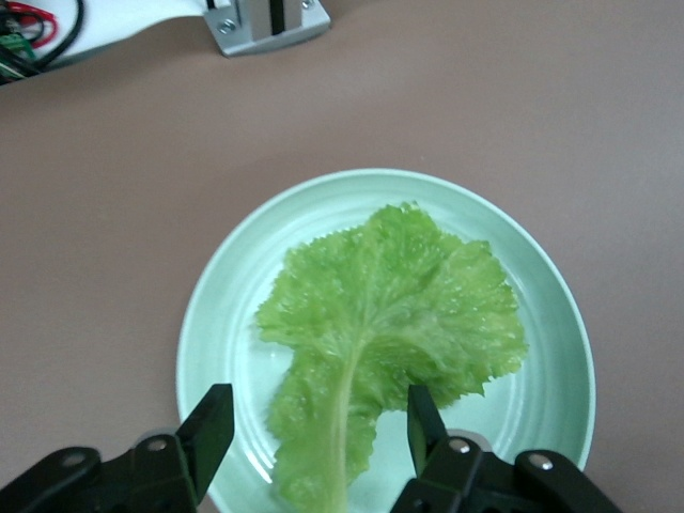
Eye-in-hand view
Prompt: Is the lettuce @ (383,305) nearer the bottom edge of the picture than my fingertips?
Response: no

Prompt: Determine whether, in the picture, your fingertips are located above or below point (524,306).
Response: below

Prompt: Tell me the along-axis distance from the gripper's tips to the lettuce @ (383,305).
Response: 47 mm

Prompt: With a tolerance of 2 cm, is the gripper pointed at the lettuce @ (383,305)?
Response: no

